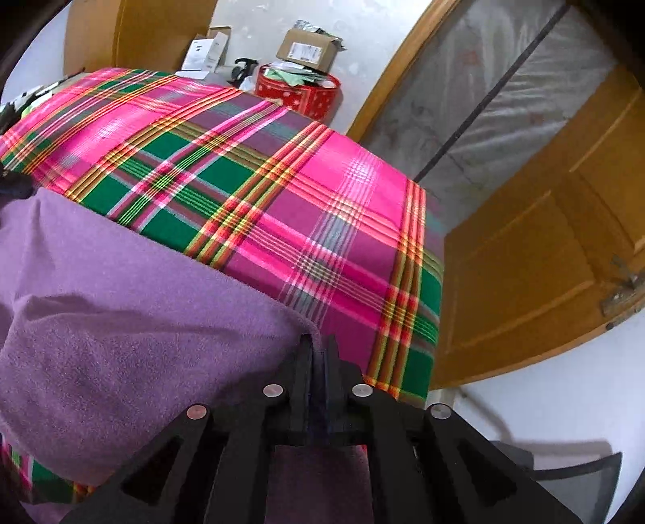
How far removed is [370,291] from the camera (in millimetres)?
185

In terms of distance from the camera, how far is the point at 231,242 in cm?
16.0

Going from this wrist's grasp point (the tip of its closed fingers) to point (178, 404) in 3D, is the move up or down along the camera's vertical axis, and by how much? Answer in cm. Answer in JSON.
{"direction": "down", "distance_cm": 2.8}

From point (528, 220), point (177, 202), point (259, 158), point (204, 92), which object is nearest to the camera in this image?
point (177, 202)

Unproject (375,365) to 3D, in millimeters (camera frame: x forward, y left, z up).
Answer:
(158, -37, -60)

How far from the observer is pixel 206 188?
0.171 m

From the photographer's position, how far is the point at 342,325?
0.536 ft

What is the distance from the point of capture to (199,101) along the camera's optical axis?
225 millimetres

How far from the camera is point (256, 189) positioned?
0.189 meters

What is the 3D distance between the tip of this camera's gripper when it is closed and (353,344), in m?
0.037

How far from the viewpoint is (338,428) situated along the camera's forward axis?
6.6cm

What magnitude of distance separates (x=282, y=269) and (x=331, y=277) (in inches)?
1.42

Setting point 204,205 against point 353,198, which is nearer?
point 204,205

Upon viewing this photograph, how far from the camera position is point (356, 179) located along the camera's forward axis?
0.244 meters

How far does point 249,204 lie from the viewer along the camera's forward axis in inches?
7.06

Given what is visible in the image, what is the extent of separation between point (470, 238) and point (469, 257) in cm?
16.5

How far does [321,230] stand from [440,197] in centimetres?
144.5

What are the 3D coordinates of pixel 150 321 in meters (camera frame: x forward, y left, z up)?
(0.111, 0.093, -0.024)

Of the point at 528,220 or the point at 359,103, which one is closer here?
the point at 528,220

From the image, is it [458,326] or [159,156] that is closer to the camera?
[159,156]

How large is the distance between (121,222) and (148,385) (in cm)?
11.4

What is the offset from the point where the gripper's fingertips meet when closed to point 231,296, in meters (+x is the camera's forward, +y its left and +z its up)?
(0.003, 0.051, 0.026)

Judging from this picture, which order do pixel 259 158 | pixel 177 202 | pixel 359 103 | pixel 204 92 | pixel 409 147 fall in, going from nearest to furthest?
1. pixel 177 202
2. pixel 259 158
3. pixel 204 92
4. pixel 359 103
5. pixel 409 147

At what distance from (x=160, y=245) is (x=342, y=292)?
0.416ft

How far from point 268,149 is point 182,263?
149mm

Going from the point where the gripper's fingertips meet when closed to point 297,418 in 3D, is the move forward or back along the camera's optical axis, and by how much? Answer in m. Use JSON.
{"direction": "back", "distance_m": 0.061}

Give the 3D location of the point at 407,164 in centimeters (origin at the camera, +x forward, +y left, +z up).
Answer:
(128.8, -50.3, 65.5)
